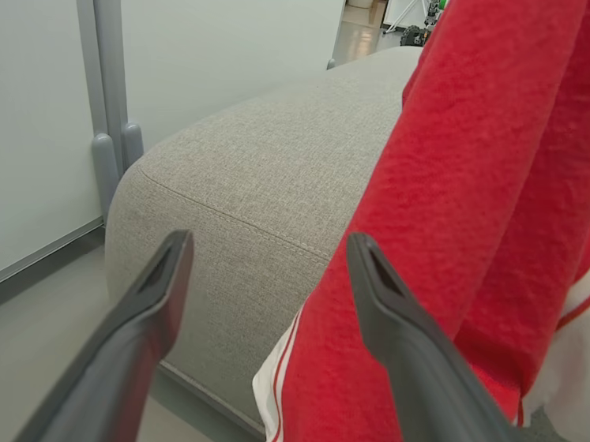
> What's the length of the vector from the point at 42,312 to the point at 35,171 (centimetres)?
22.8 cm
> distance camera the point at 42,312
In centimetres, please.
58.3 cm
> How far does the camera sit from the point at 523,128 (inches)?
5.2 in
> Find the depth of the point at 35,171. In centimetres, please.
53.9 cm
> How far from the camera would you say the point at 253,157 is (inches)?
15.2 in
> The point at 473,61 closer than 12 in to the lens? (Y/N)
Y
